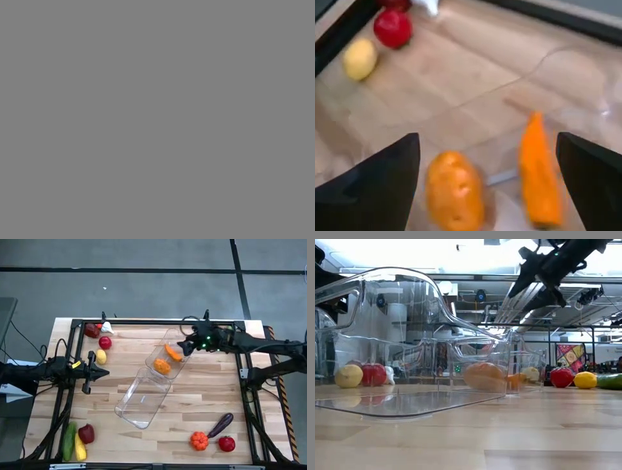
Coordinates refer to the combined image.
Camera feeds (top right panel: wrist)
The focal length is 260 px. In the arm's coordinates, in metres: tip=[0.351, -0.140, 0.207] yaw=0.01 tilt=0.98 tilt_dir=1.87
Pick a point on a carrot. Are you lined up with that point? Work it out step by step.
Carrot: at (537, 171)
Spot straight below the gripper: (550, 211)
Offset right in the picture: about -0.007 m
Offset up in the picture: about 0.039 m
Picture right, in the arm's axes = (cos(yaw), sin(yaw)) = (cos(0.01), sin(0.01)) = (1.000, 0.010)
Picture up, in the arm's axes = (-sin(yaw), cos(yaw)) = (-0.010, 1.000)
Move = offset right * picture right + offset up * picture up = -0.007 * (1.000, 0.010) + 0.039 * (-0.010, 1.000) = (-0.007, 0.039) m
Goal = tip + move = (0.351, -0.140) + (-0.007, 0.039) = (0.344, -0.101) m
Distance to move = sqrt((-0.007)^2 + 0.039^2) = 0.040 m
Lined up (within 0.02 m)? 0.040 >= 0.02, so no
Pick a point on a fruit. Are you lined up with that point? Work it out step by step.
Fruit: at (454, 194)
Spot straight below the gripper: (550, 211)
Offset right in the picture: about -0.093 m
Offset up in the picture: about 0.019 m
Picture right, in the arm's axes = (cos(yaw), sin(yaw)) = (cos(0.01), sin(0.01)) = (1.000, 0.010)
Picture up, in the arm's axes = (-sin(yaw), cos(yaw)) = (-0.010, 1.000)
Move = offset right * picture right + offset up * picture up = -0.093 * (1.000, 0.010) + 0.019 * (-0.010, 1.000) = (-0.093, 0.018) m
Goal = tip + move = (0.351, -0.140) + (-0.093, 0.018) = (0.258, -0.122) m
Distance to move = sqrt((-0.093)^2 + 0.018^2) = 0.095 m
Lined up (within 0.02 m)? 0.095 >= 0.02, so no
